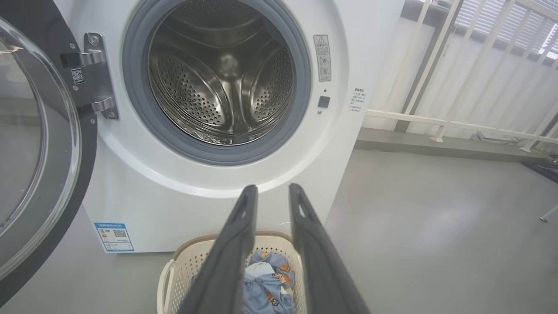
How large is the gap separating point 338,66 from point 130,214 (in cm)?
53.1

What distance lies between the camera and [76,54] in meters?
0.279

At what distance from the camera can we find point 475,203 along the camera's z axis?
0.988 m

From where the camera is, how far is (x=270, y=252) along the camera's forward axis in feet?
1.735

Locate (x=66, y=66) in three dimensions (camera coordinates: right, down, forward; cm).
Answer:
(-27.9, -11.1, 27.4)

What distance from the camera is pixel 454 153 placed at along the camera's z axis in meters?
1.404

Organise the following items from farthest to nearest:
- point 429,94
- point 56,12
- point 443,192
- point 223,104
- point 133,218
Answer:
point 429,94, point 443,192, point 223,104, point 133,218, point 56,12

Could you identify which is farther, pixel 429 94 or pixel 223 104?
pixel 429 94

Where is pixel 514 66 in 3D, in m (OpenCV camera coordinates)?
(1.413, -0.502, 1.208)

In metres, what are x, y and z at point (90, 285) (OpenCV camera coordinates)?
(-0.431, 0.314, 0.475)

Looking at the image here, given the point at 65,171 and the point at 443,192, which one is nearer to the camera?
the point at 65,171

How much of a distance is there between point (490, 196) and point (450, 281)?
743 millimetres

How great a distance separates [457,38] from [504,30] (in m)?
0.233

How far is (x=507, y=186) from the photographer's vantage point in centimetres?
117.6

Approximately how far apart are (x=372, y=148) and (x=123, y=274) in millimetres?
1349

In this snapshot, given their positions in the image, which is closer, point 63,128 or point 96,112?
point 63,128

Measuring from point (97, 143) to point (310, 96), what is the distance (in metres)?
0.396

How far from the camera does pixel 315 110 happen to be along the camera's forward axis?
43.4cm

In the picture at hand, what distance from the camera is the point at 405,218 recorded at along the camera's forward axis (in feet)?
2.746

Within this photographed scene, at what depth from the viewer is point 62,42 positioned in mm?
254

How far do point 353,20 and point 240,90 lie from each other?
0.419 metres

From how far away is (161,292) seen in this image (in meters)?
0.366

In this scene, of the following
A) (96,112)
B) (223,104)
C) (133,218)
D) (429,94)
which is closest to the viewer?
(96,112)
